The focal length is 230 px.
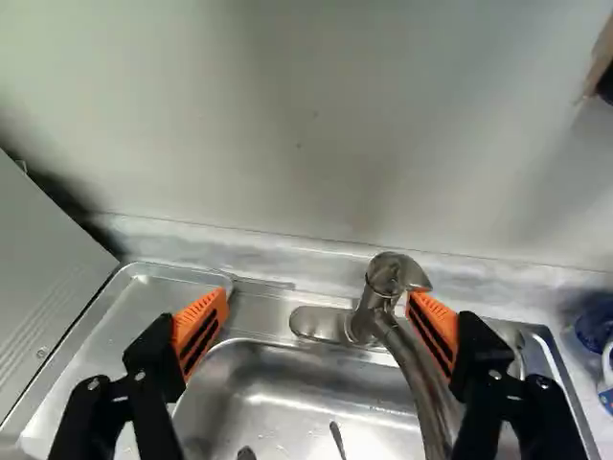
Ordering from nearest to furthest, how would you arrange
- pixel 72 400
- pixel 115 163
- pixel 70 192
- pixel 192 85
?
pixel 72 400 < pixel 192 85 < pixel 115 163 < pixel 70 192

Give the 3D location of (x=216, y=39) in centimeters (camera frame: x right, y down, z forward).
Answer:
(-8.6, -17.7, 19.7)

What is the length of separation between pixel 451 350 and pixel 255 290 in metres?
0.353

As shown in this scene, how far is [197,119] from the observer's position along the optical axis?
256 mm

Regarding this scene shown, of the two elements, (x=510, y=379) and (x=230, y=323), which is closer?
(x=510, y=379)

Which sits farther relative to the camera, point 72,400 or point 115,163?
point 115,163

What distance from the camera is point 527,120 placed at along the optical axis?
0.673ft

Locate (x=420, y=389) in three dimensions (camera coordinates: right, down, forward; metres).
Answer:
(0.082, 0.117, 0.176)

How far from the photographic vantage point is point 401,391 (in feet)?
1.274

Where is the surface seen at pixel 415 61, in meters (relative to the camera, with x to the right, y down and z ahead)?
(0.085, -0.150, 0.189)

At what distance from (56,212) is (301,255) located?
36.1 cm

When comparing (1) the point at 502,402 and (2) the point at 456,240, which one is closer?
(1) the point at 502,402

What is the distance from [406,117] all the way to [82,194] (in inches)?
20.96

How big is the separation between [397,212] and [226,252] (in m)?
0.297

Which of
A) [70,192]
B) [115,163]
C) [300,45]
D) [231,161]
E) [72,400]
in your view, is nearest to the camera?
[72,400]

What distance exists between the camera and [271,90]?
0.222 meters

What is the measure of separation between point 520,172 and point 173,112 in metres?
0.390

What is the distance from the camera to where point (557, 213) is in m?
0.270

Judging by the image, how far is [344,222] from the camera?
345mm

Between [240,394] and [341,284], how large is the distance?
30.7 centimetres

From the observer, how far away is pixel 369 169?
0.890ft

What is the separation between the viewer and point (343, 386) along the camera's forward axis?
419 millimetres

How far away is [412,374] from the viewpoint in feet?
0.608
